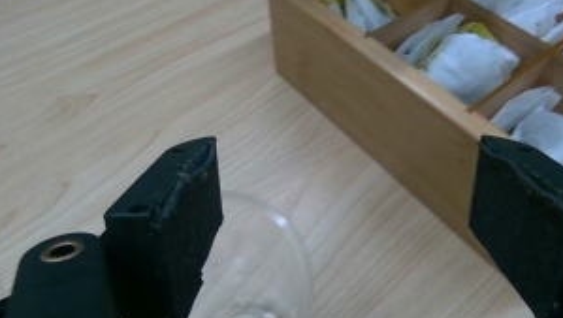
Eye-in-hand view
Query: Assess if the surface at 398,0 is at a larger distance from the camera than the box @ 373,119.
A) Yes
B) No
Result: A)
Query: Estimate how far from the lens the surface at 232,151 is.
A) 27.4 centimetres
B) 40.3 centimetres
Result: A)
Query: distance camera the surface at 467,49
A) 42.1 centimetres
B) 21.3 centimetres
Result: B)
Query: Depth to the surface at 42,177, please.
A) 53.4 centimetres
B) 27.3 centimetres
C) 104.3 centimetres
D) 203.7 centimetres
Result: B)
Query: How far off is the box @ 373,119 from the surface at 42,177?
A) 13.8 centimetres
B) 5.9 centimetres
C) 9.0 centimetres
D) 21.1 centimetres
Result: D)
Query: I need to know: is the surface at 415,273 over 50 centimetres from the camera?
A) Yes
B) No
Result: B)
Query: what depth is the surface at 311,175 at
A) 40.0 centimetres
B) 25.7 centimetres
Result: B)
